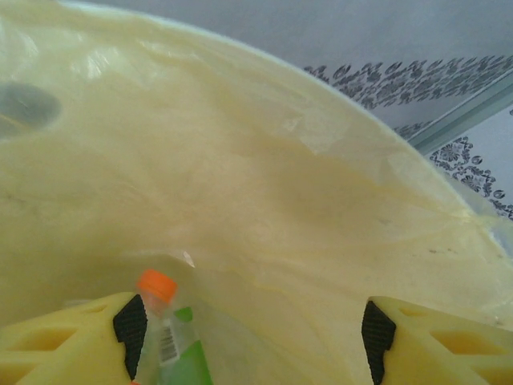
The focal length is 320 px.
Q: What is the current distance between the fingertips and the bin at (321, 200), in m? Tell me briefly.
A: Approximately 0.074 m.
